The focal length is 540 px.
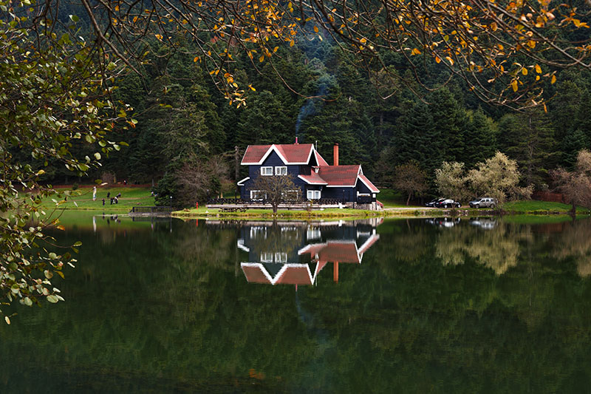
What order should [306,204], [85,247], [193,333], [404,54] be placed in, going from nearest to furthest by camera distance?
1. [404,54]
2. [193,333]
3. [85,247]
4. [306,204]

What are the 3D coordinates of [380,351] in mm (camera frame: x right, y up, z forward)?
(2004, -3657, 12680)

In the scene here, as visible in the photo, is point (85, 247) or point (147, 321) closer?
point (147, 321)

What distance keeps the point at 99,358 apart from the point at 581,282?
60.6 ft

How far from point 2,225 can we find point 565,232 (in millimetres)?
44481

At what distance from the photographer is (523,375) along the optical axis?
37.1 feet

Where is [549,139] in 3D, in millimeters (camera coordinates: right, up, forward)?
(37323, 8451, 78500)

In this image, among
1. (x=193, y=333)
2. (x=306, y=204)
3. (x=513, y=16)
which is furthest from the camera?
(x=306, y=204)

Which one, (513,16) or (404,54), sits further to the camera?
(404,54)

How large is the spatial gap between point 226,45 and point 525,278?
65.6 ft

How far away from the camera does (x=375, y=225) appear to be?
168ft

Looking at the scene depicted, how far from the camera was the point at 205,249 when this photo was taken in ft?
103

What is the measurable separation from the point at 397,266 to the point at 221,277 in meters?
8.60

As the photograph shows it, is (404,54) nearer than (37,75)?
Yes

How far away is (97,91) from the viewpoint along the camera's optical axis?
286 inches

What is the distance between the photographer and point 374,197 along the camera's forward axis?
73062mm

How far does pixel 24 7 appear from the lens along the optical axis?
686 cm

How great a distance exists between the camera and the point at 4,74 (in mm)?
5719

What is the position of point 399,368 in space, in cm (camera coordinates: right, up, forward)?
(225, -372, 1161)

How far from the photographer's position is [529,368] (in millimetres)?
11688

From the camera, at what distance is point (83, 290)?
64.4 ft

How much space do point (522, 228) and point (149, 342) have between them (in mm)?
40595

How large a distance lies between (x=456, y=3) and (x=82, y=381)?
388 inches
